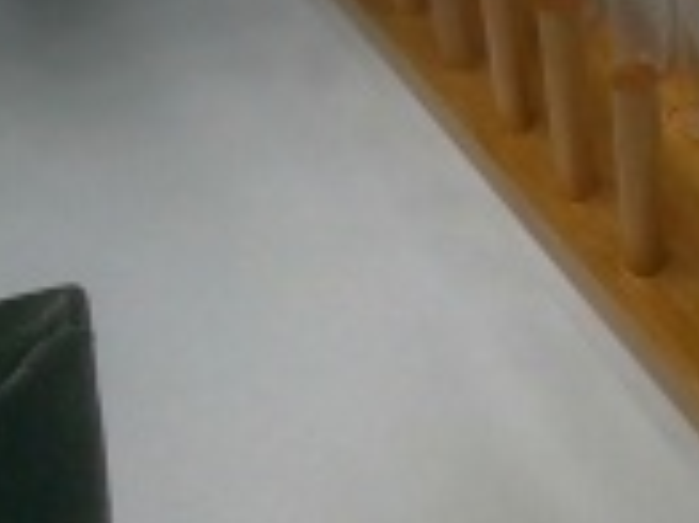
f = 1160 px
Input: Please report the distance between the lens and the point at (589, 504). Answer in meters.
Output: 0.243 m
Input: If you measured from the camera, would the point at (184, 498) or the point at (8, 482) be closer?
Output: the point at (8, 482)
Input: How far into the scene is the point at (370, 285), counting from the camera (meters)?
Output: 0.297 m
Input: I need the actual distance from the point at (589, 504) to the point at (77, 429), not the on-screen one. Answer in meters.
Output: 0.176 m
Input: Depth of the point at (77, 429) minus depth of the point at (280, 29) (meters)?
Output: -0.290 m
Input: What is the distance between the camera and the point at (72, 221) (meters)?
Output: 0.335 m
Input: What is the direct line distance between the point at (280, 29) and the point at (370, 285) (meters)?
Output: 0.116 m
